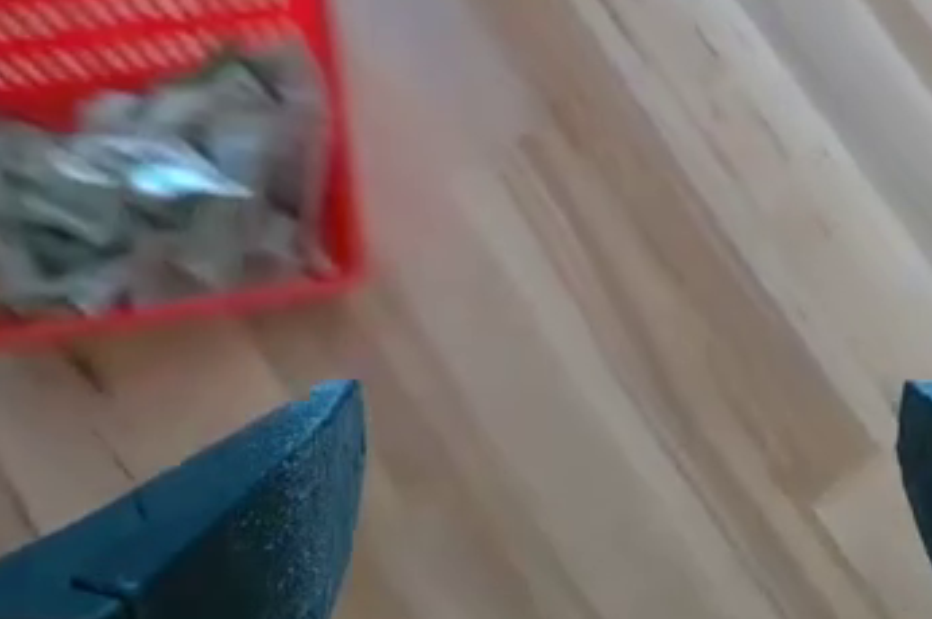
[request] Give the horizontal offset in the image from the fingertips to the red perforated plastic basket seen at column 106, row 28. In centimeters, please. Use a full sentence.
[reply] The off-center distance of the red perforated plastic basket seen at column 106, row 28 from the gripper centerline is 16cm to the left.
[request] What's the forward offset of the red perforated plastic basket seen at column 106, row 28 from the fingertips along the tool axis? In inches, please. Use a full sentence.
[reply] Looking down the gripper's axis, the fingertips are behind the red perforated plastic basket seen at column 106, row 28 by 8in.
